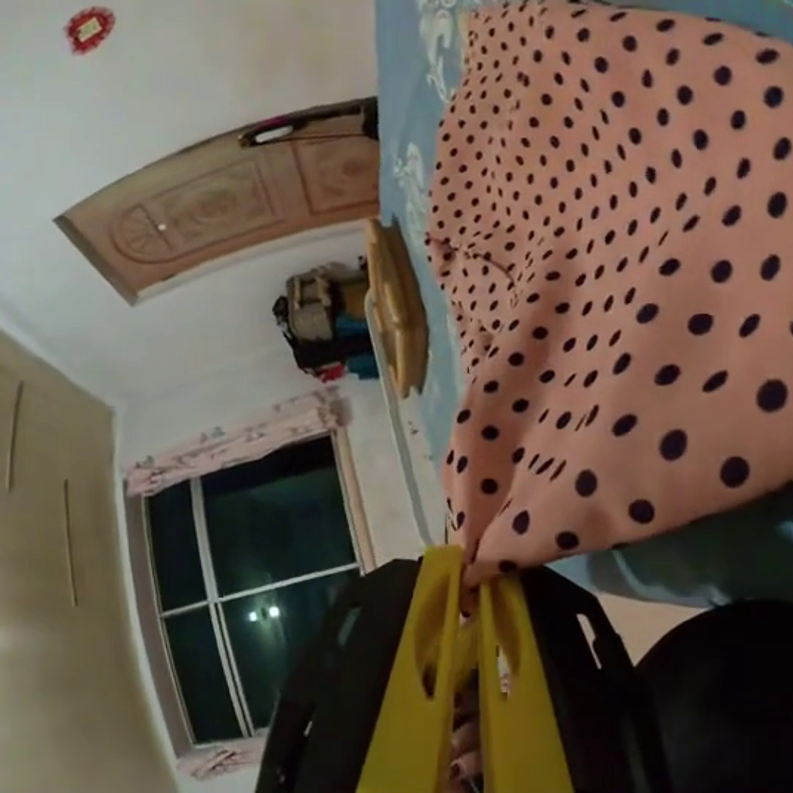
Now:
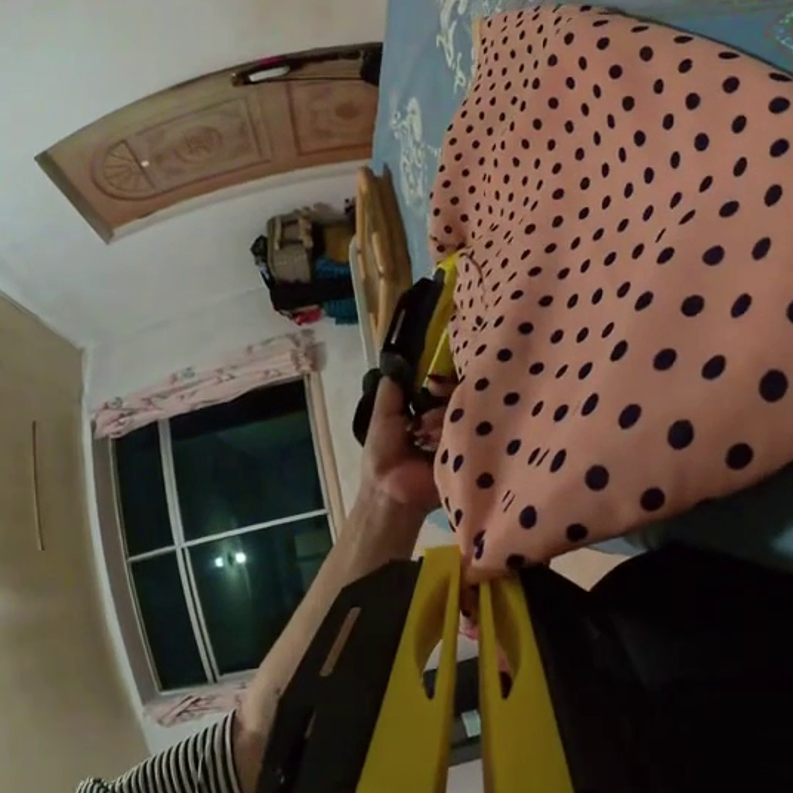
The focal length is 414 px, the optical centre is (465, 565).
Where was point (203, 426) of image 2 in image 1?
[234, 484]
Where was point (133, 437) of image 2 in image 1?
[166, 495]
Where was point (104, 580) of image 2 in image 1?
[138, 635]
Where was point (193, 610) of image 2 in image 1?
[227, 664]
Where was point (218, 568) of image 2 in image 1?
[252, 622]
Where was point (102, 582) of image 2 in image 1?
[136, 636]
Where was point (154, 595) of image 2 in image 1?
[188, 649]
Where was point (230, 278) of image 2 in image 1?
[253, 339]
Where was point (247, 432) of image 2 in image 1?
[277, 489]
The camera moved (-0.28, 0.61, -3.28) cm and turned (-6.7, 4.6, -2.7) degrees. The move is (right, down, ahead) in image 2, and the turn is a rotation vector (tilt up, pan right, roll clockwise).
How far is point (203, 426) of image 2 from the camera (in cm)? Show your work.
Match in image 1: (234, 484)
Lens distortion: too large to triangulate
Depth by eye ~ 343.1 cm
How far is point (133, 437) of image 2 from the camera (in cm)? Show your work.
Match in image 1: (166, 495)
Lens distortion: too large to triangulate
Depth by eye ~ 331.9 cm
